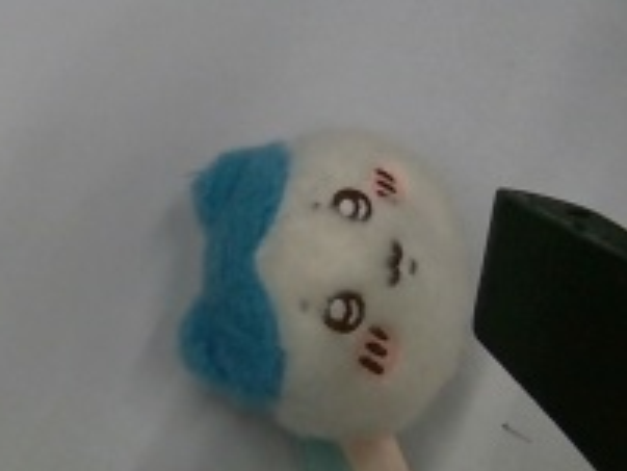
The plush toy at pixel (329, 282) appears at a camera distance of 5 in.
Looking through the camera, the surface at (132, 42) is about 7 in away.
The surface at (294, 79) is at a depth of 7 in.
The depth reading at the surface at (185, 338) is 5 in.
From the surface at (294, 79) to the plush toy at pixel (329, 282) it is 3 in.
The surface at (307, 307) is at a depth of 5 in.
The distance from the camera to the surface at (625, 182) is 7 in.
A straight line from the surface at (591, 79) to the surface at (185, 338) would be 5 in long.
